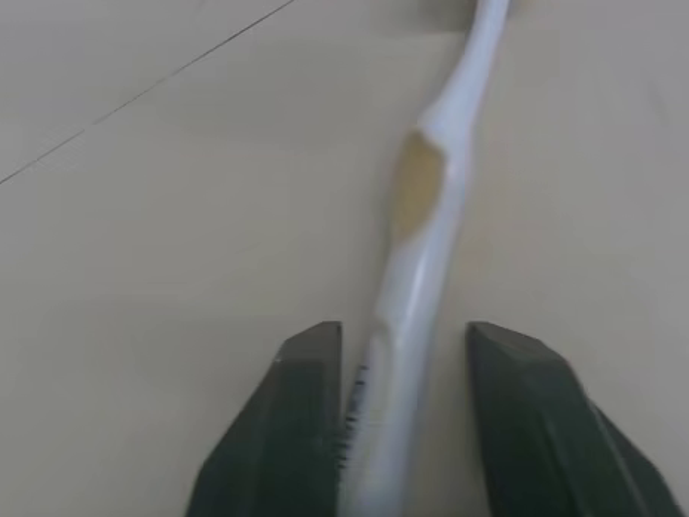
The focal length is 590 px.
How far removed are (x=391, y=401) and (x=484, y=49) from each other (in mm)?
71

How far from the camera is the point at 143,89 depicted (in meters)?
0.142

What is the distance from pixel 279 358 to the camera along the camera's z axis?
3.04 inches

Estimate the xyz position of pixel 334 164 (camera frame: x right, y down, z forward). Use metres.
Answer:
(-0.002, -0.019, 0.119)

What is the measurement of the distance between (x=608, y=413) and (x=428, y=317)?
1.28 inches

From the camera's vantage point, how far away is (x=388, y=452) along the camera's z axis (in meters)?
0.082

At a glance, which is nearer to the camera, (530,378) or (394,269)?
(530,378)

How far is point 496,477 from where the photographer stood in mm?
76

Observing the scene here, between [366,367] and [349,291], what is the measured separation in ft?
0.062

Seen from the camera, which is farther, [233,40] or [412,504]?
[233,40]

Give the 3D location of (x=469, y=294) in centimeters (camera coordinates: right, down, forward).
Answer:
(2.2, 0.6, 10.1)

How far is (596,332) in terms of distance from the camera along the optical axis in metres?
0.095

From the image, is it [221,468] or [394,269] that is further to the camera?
[394,269]

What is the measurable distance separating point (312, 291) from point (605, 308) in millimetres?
51

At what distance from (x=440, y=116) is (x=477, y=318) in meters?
0.038

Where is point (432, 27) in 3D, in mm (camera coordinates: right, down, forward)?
(19, -49, 127)

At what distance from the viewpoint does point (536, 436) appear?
0.064 meters

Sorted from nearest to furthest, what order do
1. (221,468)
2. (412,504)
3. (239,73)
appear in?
(221,468) < (412,504) < (239,73)

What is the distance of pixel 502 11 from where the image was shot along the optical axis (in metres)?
0.118

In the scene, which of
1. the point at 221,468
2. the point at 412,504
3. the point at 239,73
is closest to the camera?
the point at 221,468

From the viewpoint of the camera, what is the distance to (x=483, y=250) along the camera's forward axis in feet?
0.339

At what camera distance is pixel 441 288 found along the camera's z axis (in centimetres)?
9.9
